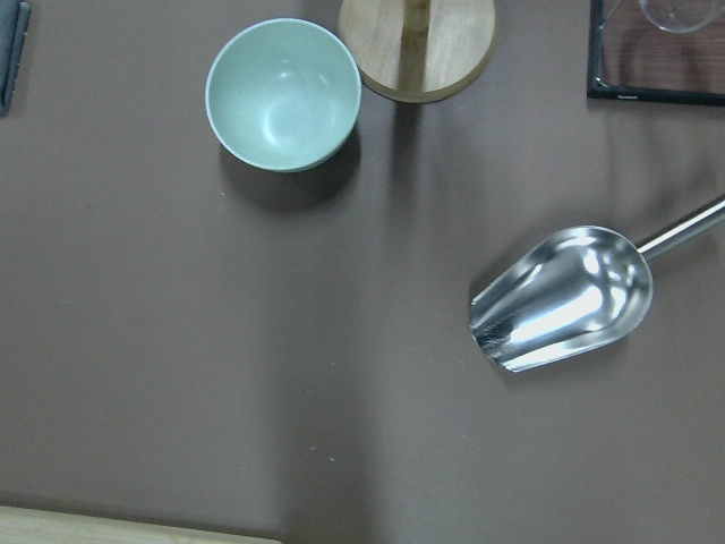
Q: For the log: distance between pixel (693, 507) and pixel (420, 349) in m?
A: 0.262 m.
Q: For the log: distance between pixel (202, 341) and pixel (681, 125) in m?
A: 0.479 m.
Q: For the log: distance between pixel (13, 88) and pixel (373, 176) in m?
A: 0.377 m.
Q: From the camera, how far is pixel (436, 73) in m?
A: 0.486 m.
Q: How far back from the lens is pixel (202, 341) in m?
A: 0.484 m.
